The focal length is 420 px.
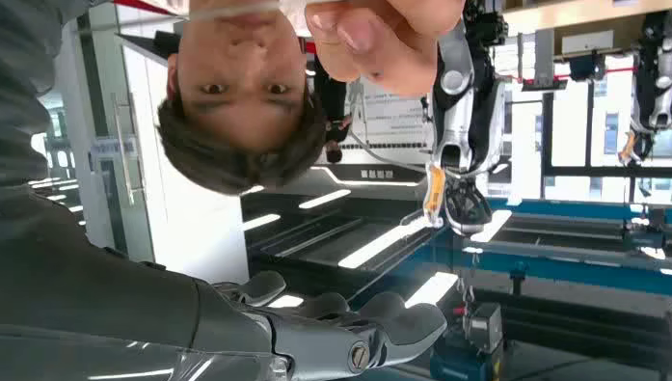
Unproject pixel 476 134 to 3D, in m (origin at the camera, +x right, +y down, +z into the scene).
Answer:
(0.568, -0.226, 1.690)

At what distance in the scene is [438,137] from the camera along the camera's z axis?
1.631 meters

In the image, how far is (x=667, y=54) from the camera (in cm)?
327.6

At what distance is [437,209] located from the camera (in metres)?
1.917

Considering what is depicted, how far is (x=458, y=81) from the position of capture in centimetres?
153.6

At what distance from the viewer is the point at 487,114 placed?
1704mm

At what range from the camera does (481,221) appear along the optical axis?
6.120 ft

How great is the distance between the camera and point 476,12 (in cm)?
167.6

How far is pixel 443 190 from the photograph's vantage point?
1886 mm

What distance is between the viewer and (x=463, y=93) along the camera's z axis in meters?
1.554
